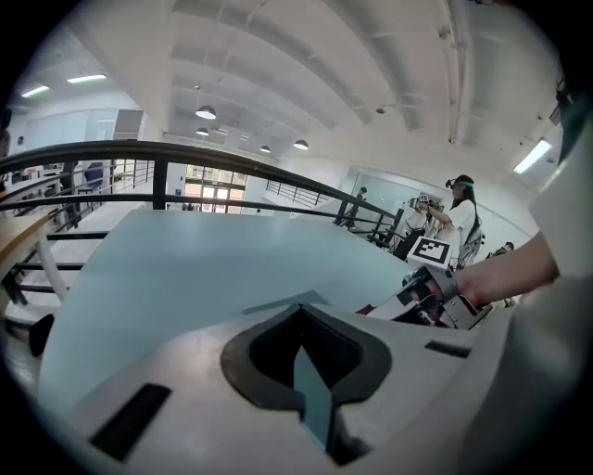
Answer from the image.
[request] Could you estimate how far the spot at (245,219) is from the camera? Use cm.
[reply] 60.2 cm
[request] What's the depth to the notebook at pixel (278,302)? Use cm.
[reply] 23.2 cm
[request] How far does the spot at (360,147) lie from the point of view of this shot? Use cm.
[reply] 386.0 cm
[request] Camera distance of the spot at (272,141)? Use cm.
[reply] 583.0 cm
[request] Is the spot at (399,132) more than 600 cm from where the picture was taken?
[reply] nope
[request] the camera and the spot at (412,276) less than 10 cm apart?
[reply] nope
